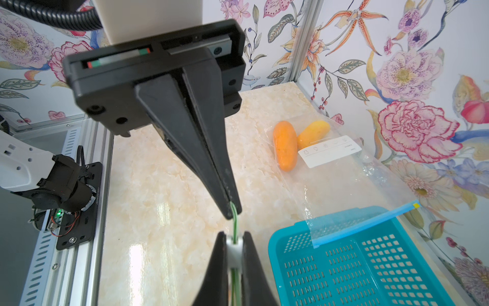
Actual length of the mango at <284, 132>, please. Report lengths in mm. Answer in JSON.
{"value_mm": 144}
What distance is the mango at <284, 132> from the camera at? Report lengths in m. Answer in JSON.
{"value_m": 0.488}
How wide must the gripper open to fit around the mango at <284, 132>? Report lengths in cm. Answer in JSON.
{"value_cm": 6.1}
